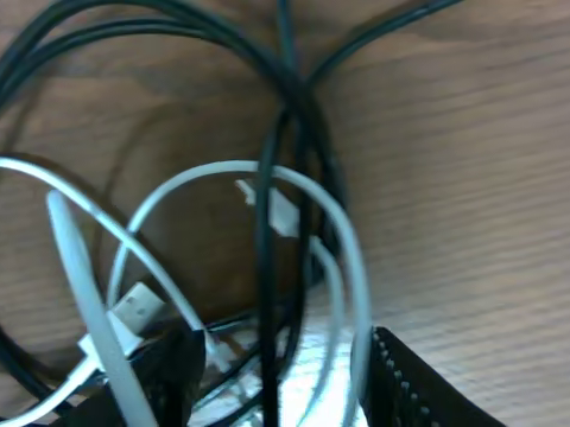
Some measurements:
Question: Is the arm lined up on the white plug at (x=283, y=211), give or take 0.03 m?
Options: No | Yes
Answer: Yes

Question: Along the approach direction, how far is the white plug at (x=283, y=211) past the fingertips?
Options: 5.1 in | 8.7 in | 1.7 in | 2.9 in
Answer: 1.7 in

